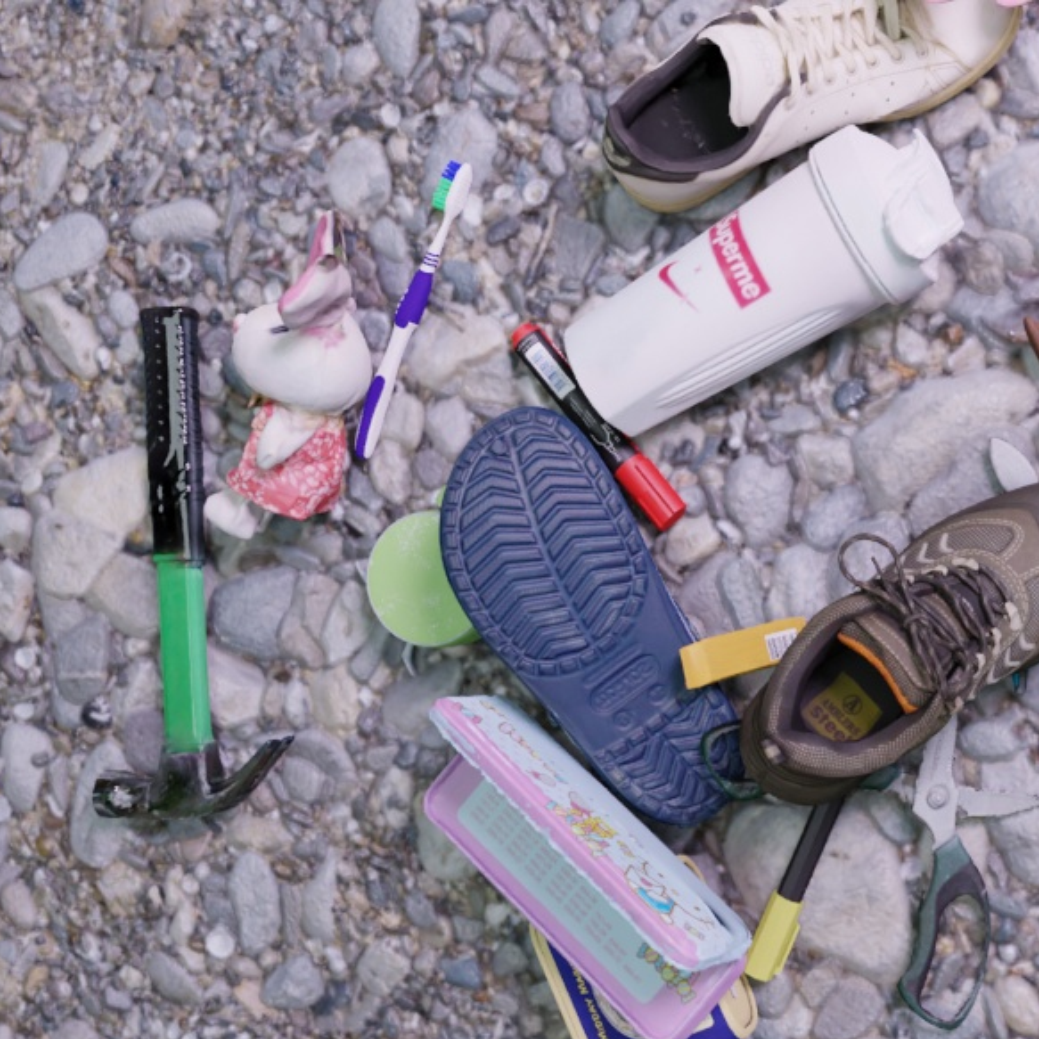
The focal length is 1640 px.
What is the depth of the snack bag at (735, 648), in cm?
90.3
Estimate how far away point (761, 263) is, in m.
0.837
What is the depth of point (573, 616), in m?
0.874
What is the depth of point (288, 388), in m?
0.916
